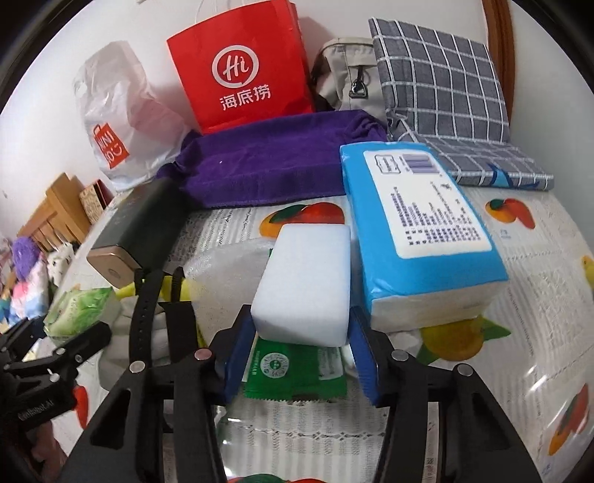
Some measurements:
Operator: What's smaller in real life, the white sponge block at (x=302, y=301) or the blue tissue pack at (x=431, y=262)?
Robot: The white sponge block.
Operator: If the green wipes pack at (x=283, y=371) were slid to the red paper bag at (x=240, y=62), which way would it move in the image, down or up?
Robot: Up.
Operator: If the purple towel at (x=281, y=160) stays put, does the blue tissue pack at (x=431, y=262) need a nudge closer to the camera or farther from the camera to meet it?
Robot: Farther.
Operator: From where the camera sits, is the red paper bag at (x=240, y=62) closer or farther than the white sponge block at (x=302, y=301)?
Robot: Farther.
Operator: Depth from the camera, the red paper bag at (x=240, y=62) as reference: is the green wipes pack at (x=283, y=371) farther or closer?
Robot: Closer.
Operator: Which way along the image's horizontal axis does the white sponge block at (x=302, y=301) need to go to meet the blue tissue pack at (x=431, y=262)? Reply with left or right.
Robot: Right.
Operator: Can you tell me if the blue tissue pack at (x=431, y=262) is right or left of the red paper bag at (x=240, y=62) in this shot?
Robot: Right.
